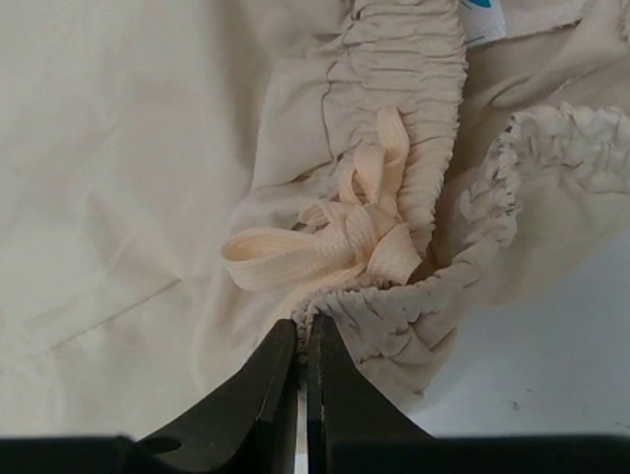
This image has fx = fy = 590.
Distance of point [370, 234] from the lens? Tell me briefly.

192 millimetres or so.

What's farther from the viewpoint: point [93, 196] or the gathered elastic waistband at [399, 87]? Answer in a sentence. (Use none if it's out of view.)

Point [93, 196] is further.

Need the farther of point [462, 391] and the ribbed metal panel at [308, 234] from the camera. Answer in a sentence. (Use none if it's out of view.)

none

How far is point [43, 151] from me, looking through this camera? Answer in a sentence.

It's about 306 millimetres away.

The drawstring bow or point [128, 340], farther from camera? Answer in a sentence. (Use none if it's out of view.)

Point [128, 340], it's more distant.

